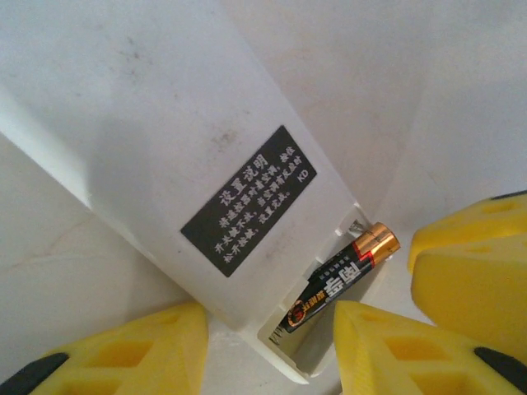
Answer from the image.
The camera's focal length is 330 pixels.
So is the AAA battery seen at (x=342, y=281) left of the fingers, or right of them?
right
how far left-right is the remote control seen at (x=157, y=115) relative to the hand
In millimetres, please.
23 mm to the left
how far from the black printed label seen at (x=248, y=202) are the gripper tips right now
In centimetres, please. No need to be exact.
4 cm
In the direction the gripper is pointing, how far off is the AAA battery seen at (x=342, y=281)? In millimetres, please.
8 mm
